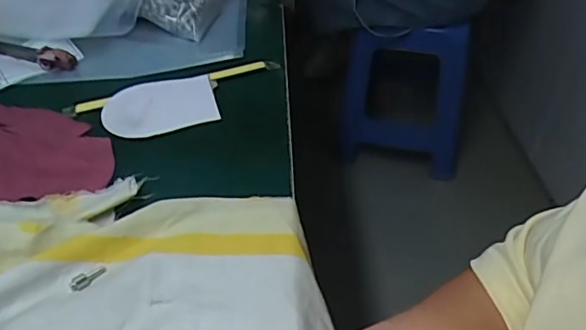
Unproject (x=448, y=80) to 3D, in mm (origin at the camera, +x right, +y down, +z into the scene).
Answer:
(415, -225, 1411)

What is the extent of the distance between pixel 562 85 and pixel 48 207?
1.449 m

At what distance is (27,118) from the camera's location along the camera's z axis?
1.497 feet

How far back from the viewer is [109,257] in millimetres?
342

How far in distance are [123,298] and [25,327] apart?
0.179 ft

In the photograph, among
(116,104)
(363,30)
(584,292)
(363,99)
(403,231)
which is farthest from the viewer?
(403,231)

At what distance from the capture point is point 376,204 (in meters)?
1.642

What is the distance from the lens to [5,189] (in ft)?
1.288

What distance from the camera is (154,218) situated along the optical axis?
1.183 feet

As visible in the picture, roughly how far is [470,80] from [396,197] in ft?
1.375

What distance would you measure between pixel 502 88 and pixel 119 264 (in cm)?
133.7

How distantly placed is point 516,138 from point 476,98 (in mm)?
208

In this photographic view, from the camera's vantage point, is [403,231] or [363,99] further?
[403,231]

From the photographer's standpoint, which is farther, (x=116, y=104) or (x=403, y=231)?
(x=403, y=231)

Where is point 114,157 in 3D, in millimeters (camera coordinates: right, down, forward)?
(-143, -6, 425)

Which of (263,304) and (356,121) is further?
(356,121)

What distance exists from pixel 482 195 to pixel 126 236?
1.441 meters

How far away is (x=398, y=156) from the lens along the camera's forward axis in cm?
157.6

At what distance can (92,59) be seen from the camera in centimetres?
53.6

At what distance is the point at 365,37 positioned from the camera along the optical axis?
1.347 m

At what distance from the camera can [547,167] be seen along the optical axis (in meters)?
1.603

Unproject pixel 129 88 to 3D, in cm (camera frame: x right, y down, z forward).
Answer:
(-15.2, -7.1, 49.2)

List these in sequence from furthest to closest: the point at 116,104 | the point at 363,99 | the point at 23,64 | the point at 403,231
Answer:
the point at 403,231, the point at 363,99, the point at 23,64, the point at 116,104
